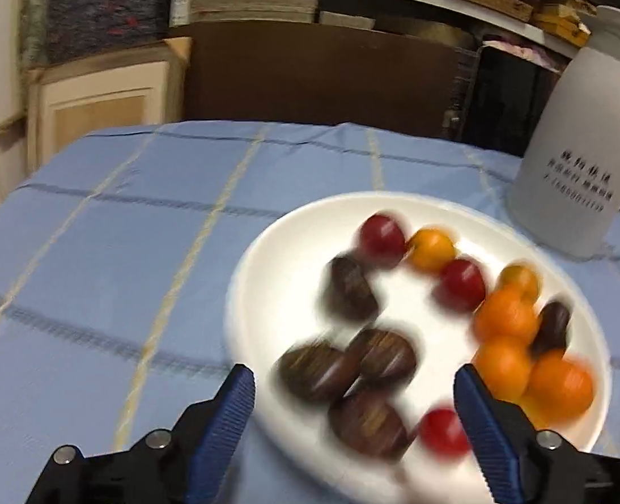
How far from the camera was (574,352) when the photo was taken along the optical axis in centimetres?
19.1

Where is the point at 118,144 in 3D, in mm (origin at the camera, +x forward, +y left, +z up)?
(433, 279, 157)

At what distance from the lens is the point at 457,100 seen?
0.97m

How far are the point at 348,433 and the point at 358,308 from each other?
0.08 metres

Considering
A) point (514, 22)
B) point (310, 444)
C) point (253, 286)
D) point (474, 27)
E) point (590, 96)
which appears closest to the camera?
point (310, 444)

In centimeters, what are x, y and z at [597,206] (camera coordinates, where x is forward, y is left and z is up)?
(27.6, -30.0, 5.7)

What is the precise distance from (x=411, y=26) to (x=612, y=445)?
116.3cm

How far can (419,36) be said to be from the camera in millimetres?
925

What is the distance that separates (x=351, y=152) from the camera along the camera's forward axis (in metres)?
0.45

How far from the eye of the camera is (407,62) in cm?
91.5

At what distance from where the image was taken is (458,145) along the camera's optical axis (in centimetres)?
51.8

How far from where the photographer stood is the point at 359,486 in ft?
0.37

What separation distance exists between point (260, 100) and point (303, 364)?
3.259 feet

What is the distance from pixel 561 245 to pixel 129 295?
16.68 inches

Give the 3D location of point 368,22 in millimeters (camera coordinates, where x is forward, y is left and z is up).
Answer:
(904, -156, 716)

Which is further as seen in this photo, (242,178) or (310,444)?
(242,178)

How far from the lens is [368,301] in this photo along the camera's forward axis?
20.2 centimetres

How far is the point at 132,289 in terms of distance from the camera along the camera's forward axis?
0.768 feet

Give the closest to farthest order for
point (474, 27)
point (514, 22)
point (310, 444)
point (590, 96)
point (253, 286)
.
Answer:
1. point (310, 444)
2. point (253, 286)
3. point (590, 96)
4. point (514, 22)
5. point (474, 27)

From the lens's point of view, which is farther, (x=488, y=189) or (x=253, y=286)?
(x=488, y=189)

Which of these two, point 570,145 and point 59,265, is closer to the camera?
point 59,265

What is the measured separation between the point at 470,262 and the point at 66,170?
1.557ft

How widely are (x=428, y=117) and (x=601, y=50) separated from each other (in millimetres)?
821
